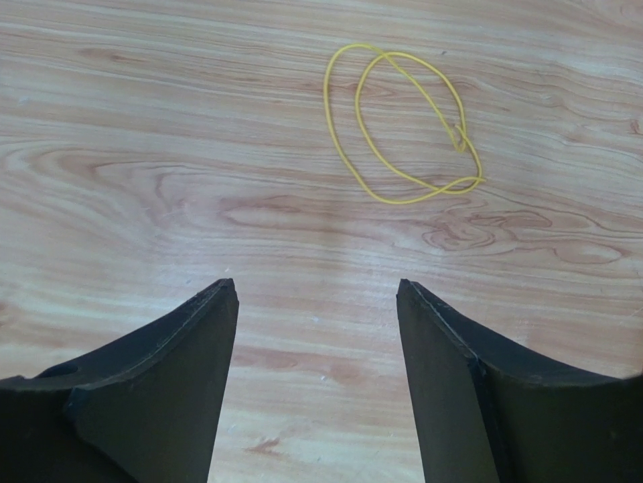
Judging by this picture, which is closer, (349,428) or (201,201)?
(201,201)

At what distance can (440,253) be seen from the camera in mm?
276

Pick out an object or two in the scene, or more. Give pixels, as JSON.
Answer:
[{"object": "yellow cable", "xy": [357, 105]}]

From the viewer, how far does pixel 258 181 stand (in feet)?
0.873

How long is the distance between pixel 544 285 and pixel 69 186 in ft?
1.010

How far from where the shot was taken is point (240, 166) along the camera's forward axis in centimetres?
26.5

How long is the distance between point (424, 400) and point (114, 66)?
9.97 inches

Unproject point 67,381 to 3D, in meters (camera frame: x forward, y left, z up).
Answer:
(0.060, 0.036, -0.020)

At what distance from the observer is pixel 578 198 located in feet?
0.897

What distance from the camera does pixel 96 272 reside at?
271 mm

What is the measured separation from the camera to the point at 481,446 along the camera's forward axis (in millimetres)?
72

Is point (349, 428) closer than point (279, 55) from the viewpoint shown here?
No

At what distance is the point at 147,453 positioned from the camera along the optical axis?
0.074 meters

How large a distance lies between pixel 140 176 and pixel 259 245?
0.277ft

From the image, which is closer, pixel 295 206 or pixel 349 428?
pixel 295 206

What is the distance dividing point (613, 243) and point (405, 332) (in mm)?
219

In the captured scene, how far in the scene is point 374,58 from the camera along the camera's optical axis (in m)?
0.258

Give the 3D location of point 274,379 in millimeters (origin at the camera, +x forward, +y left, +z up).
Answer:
(285, 31, -91)
